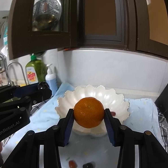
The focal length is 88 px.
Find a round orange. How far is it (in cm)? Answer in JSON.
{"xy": [89, 112], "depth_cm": 10.5}
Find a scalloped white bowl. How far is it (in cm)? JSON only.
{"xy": [120, 103], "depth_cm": 35.7}
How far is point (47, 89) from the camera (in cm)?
13.5
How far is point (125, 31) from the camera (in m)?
0.408
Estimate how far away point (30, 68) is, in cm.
37.1
